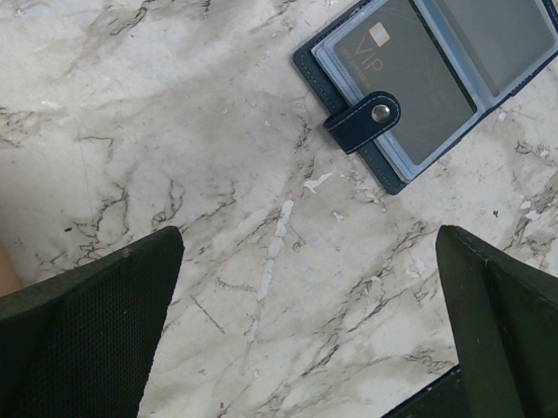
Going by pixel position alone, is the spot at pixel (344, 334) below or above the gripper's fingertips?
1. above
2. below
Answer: 2. below
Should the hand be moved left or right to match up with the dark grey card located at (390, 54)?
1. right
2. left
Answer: 1. right
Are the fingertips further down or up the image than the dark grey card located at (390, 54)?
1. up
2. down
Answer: 2. down
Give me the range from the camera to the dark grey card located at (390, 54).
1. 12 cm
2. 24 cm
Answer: 2. 24 cm
